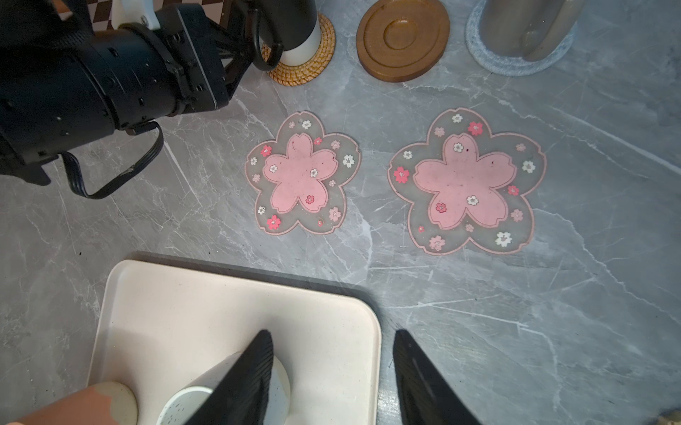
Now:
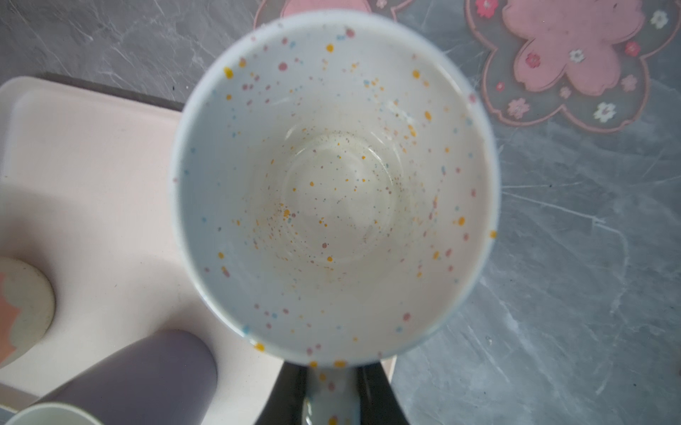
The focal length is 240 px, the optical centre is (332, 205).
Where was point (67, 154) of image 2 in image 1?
[148, 304]
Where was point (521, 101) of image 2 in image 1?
[438, 238]
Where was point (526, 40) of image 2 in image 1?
[433, 194]
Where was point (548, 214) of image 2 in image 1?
[479, 322]
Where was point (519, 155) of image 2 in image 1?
[446, 277]
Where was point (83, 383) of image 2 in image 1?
out of view
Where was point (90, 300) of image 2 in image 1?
[159, 410]
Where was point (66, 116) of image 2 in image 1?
[147, 279]
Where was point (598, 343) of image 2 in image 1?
out of view
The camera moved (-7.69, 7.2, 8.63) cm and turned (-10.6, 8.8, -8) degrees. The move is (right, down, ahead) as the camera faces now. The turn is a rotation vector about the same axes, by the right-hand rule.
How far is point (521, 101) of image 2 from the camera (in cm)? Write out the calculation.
Match in image 1: (438, 238)
Lens distortion: small
Corrected for the turn = (438, 238) rotated by (10.6, -8.8, 8) degrees = (393, 204)
Shift in x = 393 - 521 = -128 px
Pixels from centre = 393 - 332 = 61 px
Depth = (focal length × move right - pixels from centre × move ahead) / shift = (240 × (-7.69) - 61 × 8.63) / (-128) = (-1845.6 - 526.43) / (-128) = -2372.03 / (-128) = 18.5 cm
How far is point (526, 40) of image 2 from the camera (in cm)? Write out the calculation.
Match in image 1: (433, 194)
Lens distortion: small, but non-square pixels can throw off triangulation
Depth ≈ 18.6 cm
